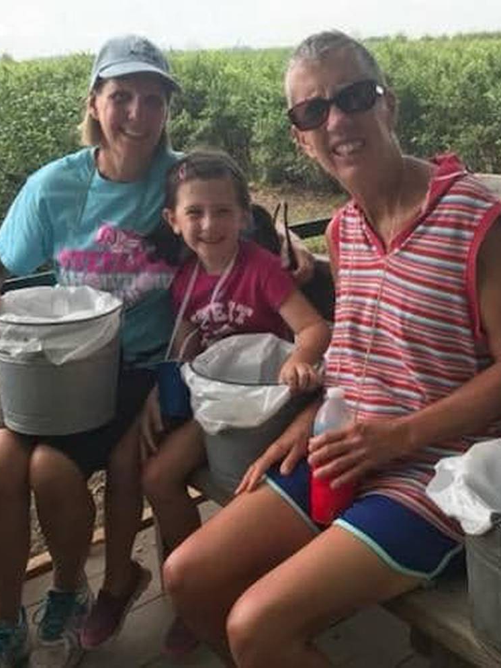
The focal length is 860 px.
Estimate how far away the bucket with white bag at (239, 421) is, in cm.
197.3
